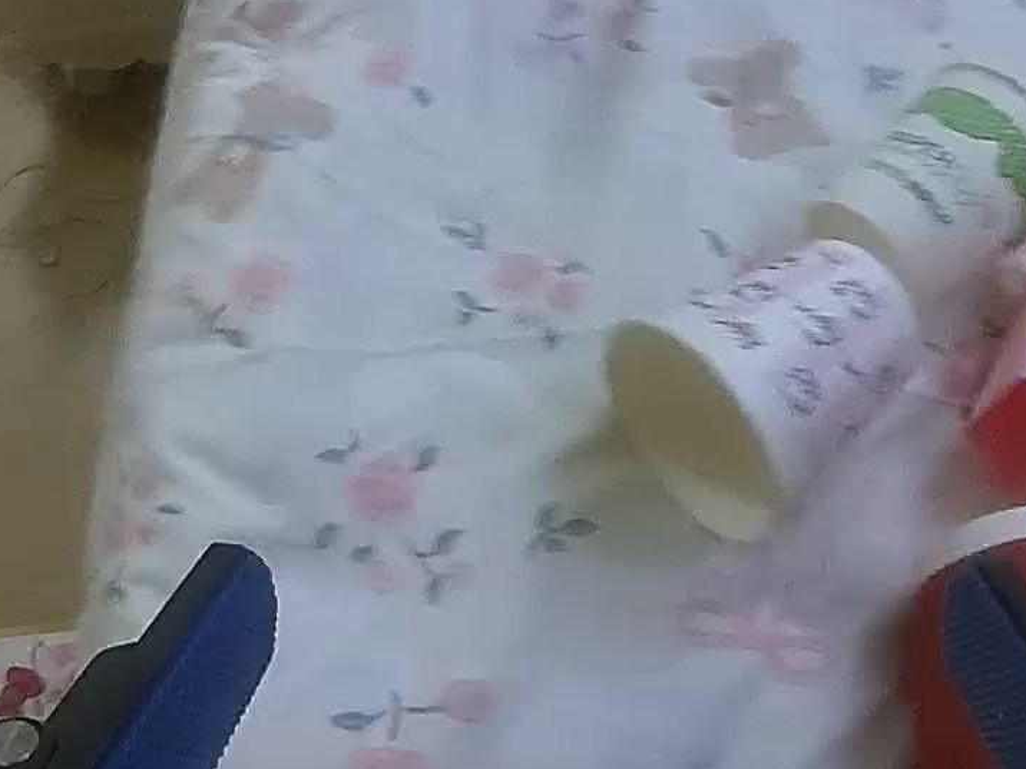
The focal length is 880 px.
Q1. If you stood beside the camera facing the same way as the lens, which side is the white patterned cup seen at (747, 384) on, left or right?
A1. Right.

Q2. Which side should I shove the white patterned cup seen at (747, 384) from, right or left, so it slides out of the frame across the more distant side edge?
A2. Right.

